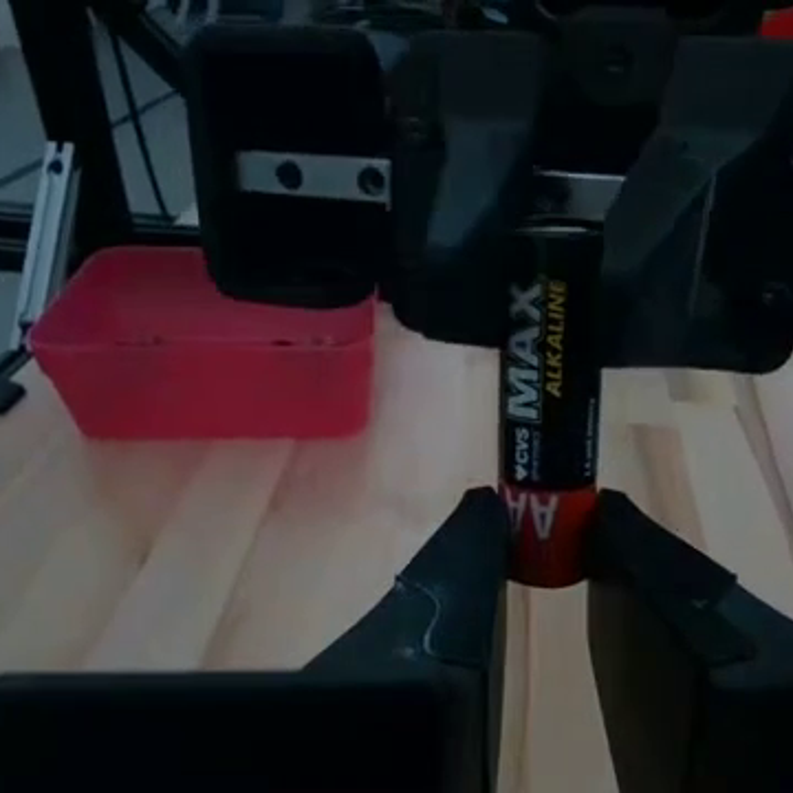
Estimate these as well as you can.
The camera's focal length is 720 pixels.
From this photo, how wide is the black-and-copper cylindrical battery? 0.012 m
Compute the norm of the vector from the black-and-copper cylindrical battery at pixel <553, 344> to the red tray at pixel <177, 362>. 0.329 m
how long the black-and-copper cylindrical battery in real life 0.047 m
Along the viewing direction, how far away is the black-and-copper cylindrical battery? 0.090 m
